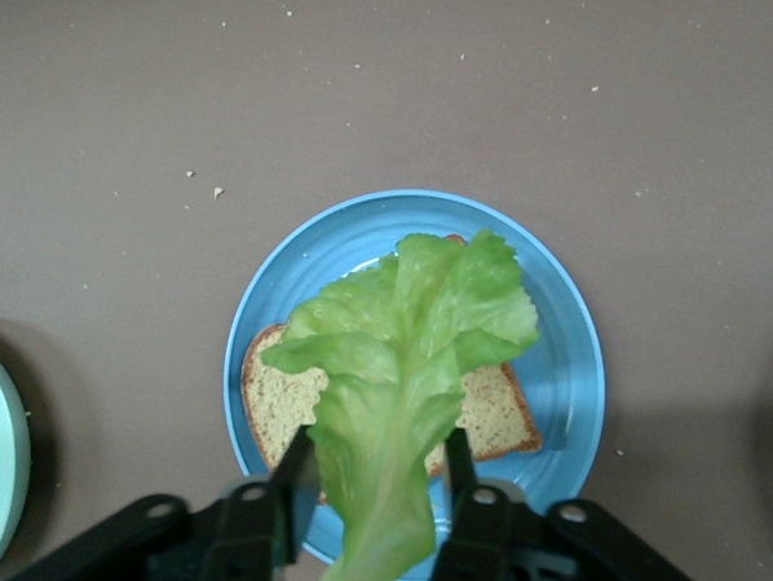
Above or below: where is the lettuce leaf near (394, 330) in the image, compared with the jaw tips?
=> above
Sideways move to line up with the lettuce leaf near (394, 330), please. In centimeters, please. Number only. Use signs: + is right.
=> 0.4
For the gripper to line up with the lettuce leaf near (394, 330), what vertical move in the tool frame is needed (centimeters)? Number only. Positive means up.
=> 4.3
